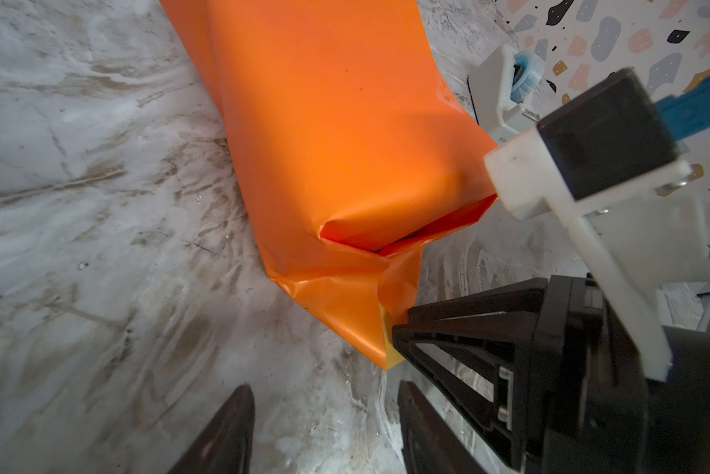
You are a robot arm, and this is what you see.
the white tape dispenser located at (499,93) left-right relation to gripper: Right.
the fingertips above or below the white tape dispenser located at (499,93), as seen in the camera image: Below.
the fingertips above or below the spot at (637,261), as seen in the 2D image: Below.
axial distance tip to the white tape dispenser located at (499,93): 11.2 in.
